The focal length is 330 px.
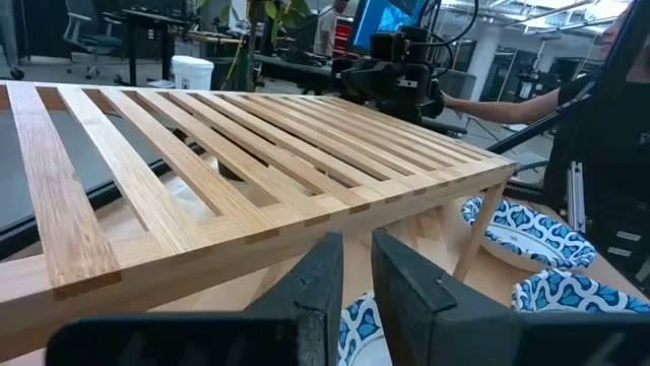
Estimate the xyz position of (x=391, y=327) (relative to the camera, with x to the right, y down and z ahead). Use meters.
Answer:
(0.016, 0.036, 0.083)

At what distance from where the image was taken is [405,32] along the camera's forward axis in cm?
58.6

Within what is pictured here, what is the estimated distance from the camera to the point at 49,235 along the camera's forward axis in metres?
0.099

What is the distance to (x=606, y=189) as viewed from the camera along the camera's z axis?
28.08 inches

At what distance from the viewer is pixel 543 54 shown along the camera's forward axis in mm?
3601

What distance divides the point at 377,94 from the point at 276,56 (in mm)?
869

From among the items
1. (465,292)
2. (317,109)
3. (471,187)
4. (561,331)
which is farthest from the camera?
(317,109)

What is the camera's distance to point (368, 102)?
20.95 inches

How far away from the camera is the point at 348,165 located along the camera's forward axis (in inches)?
8.20

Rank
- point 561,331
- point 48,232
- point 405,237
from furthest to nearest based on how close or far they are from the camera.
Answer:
1. point 405,237
2. point 48,232
3. point 561,331

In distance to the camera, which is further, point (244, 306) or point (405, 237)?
point (405, 237)

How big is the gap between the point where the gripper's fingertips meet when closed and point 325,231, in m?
0.039

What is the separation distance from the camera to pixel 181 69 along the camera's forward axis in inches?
99.92

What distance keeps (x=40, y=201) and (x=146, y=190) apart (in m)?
0.033

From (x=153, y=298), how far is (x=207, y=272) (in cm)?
1.8

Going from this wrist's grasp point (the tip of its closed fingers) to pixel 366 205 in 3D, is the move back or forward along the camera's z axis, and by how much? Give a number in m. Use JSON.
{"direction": "forward", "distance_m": 0.050}

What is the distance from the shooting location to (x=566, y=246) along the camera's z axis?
1.657 ft

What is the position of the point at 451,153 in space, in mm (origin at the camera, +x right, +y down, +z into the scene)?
(112, -30, 297)

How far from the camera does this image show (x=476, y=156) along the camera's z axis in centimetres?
30.4

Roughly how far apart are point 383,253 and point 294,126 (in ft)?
0.649

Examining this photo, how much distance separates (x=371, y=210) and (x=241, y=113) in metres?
0.157

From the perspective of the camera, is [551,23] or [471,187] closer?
[471,187]

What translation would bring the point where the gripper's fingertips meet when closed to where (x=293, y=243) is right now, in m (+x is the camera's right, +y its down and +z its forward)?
(-0.024, 0.004, 0.026)

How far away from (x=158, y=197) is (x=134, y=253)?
3.5cm

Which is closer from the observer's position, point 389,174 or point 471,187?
point 389,174

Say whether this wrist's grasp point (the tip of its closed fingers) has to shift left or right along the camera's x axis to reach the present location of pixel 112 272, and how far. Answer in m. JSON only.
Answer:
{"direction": "left", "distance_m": 0.071}

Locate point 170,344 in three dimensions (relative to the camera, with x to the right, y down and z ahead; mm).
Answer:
(-17, 17, 36)
